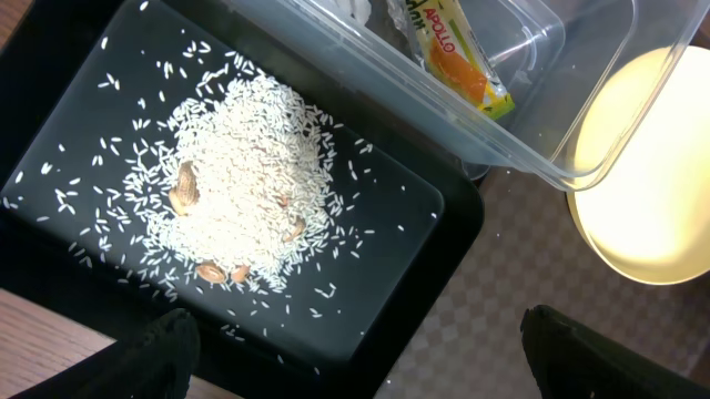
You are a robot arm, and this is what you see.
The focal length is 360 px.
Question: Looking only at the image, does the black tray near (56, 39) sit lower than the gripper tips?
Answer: no

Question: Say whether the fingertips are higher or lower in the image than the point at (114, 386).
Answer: higher

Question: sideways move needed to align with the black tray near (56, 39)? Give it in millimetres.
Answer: left 167

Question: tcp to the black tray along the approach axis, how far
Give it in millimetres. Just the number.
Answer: 146

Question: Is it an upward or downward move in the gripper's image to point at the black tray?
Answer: up

